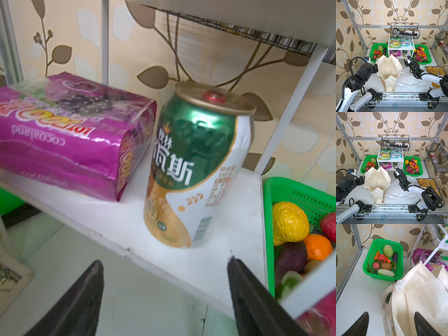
> Has point (245, 130) got more than 5 centimeters of space between it and the camera?
yes
> What's the z-distance of the purple packet at (54, 130) from the camera? I need it in cm. A rough figure will do.
About 14 centimeters.
> Where along the depth axis is the upright green-gold can at (196, 162), counting from the camera? I need it in cm. A rough figure will do.
Around 11 centimeters.
> For this image, determine the depth of point (125, 153). I need it in cm. A rough figure will do.
Roughly 16 centimeters.
> Give an estimate of the distance between the upright green-gold can at (196, 162) and point (148, 223). I need it in cm. A rough figure will do.
Estimated: 8 centimeters.
